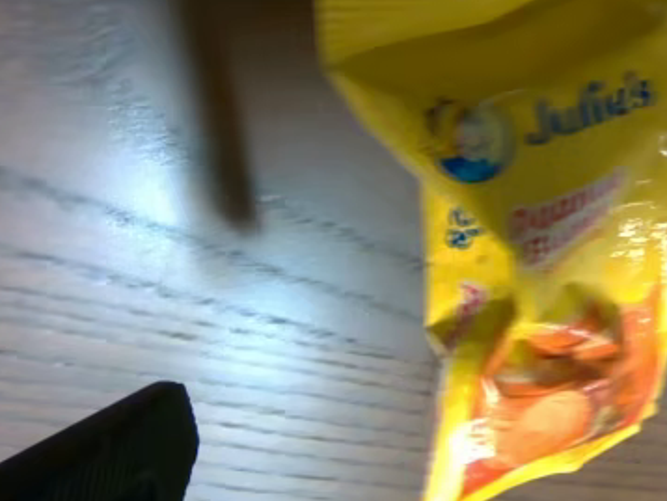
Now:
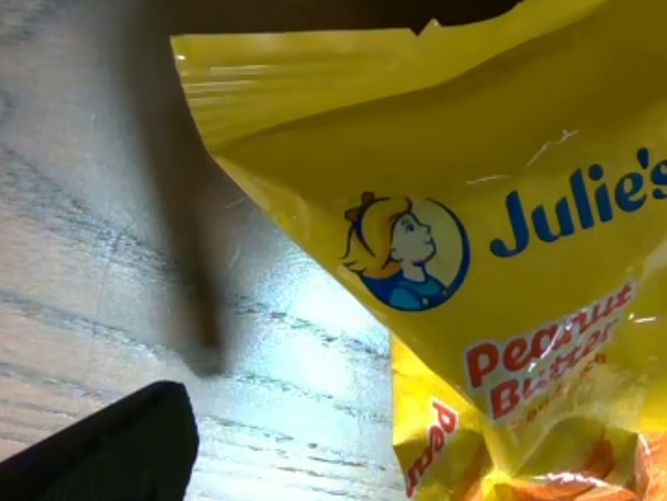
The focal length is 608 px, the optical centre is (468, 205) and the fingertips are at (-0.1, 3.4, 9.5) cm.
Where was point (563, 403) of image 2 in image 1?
[569, 267]
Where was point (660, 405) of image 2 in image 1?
[635, 280]
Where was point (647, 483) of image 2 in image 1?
[626, 345]
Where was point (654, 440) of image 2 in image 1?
[631, 310]
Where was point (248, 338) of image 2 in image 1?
[274, 231]
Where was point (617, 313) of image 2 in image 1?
[610, 195]
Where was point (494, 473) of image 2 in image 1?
[519, 325]
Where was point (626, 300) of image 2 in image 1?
[616, 185]
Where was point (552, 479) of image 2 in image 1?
[559, 329]
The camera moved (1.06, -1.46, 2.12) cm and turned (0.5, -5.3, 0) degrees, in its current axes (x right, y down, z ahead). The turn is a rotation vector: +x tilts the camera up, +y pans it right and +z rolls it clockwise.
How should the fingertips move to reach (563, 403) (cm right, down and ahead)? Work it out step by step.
Same point in image 1: (569, 267)
Lens distortion: small
With the camera's turn undone = (569, 267) rotated by (-0.5, 5.3, 0) degrees = (628, 274)
Parallax in y = 274 − 403 = -129 px
Pixels from centre = 274 − 205 = 69 px
Depth = (focal length × move down − pixels from centre × move ahead) / parallax = (608 × (-1.46) − 69 × 2.12) / (-129) = (-887.68 − 146.28) / (-129) = -1033.96 / (-129) = 8.0 cm
Right of the camera = (x − centre x) × depth / focal length = (563 − 468) × 8.0 / 608 = 1.2 cm
Down from the camera = (y − centre y) × depth / focal length = (403 − 205) × 8.0 / 608 = 2.6 cm
Offset = (right, down, depth) − fingertips = (1.2, 2.6, 8.0) − (-0.1, 3.4, 9.5) = (1.3, -0.8, -1.5) cm
Between the fingers? maybe
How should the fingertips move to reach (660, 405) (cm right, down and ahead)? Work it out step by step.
Same point in image 1: (635, 280)
Lens distortion: small
With the camera's turn undone = (635, 280) rotated by (-0.5, 5.3, 0) degrees = (697, 288)
Parallax in y = 288 − 405 = -117 px
Pixels from centre = 288 − 205 = 83 px
Depth = (focal length × move down − pixels from centre × move ahead) / parallax = (608 × (-1.46) − 83 × 2.12) / (-117) = (-887.68 − 175.96) / (-117) = -1063.64 / (-117) = 9.1 cm
Right of the camera = (x − centre x) × depth / focal length = (660 − 468) × 9.1 / 608 = 2.9 cm
Down from the camera = (y − centre y) × depth / focal length = (405 − 205) × 9.1 / 608 = 3.0 cm
Offset = (right, down, depth) − fingertips = (2.9, 3.0, 9.1) − (-0.1, 3.4, 9.5) = (3.0, -0.4, -0.4) cm
Between the fingers? maybe
